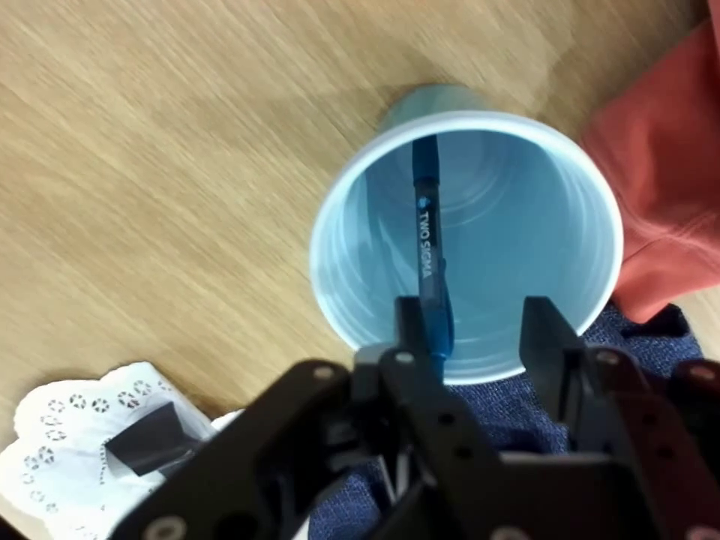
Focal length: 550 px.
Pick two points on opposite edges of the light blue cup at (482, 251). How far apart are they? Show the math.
Real size ~ 9.0 cm
Opposite edges: (334, 183), (602, 307)
Apparent size = sqrt((602 - 334)**2 + (307 - 183)**2) = 295 px
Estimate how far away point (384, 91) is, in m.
0.26
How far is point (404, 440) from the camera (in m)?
0.10
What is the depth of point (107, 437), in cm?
39.1
